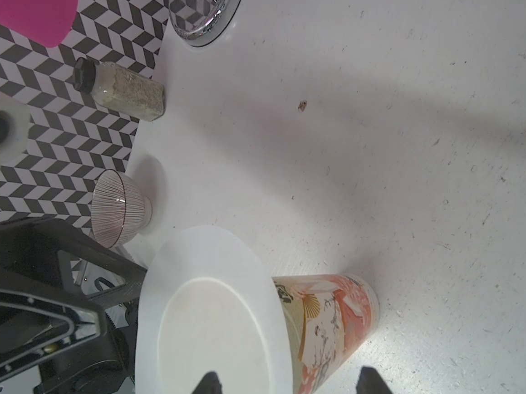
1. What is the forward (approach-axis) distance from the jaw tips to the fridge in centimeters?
not visible
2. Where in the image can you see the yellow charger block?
not in this picture
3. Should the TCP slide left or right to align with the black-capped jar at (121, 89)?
left
